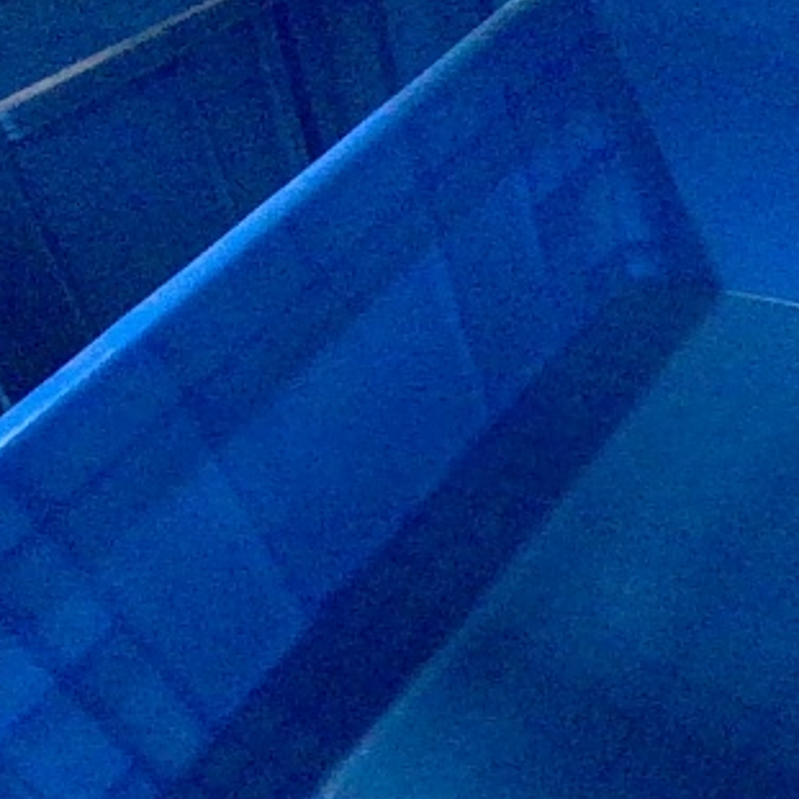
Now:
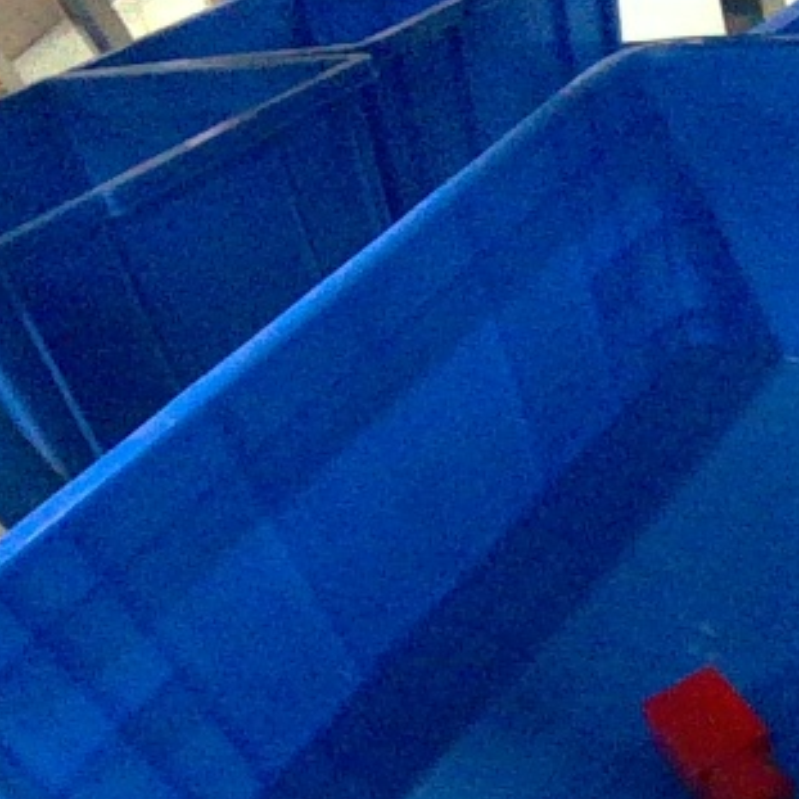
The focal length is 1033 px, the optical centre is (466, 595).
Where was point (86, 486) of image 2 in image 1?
[16, 423]
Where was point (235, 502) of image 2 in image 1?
[175, 439]
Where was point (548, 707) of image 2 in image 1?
[502, 649]
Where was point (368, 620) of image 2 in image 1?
[313, 563]
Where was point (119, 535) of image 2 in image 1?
[54, 475]
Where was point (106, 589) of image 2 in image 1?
[41, 534]
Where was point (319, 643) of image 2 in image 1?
[264, 588]
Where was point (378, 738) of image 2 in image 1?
[328, 685]
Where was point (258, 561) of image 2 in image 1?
[200, 502]
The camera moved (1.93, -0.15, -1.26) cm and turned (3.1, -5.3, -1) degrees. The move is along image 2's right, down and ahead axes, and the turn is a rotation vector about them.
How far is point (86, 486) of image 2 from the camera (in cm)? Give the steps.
Match in image 1: (16, 423)
Lens distortion: small
Corrected for the turn = (16, 423) rotated by (-3.1, 5.3, 1) degrees = (131, 478)
Shift in x = 131 − 86 = 45 px
Pixels from centre = 131 − 466 = -335 px
Depth = (focal length × move right − pixels from centre × move ahead) ÷ shift = (1033 × 1.93 − (-335) × (-1.26)) ÷ 45 = (1993.69 − 422.1) ÷ 45 = 1571.59 ÷ 45 = 34.9 cm
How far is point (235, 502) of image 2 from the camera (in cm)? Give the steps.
Match in image 1: (175, 439)
Lens distortion: small
Corrected for the turn = (175, 439) rotated by (-3.1, 5.3, 1) degrees = (280, 494)
Shift in x = 280 − 235 = 45 px
Pixels from centre = 280 − 466 = -186 px
Depth = (focal length × move right − pixels from centre × move ahead) ÷ shift = (1033 × 1.93 − (-186) × (-1.26)) ÷ 45 = (1993.69 − 234.36) ÷ 45 = 1759.33 ÷ 45 = 39.1 cm
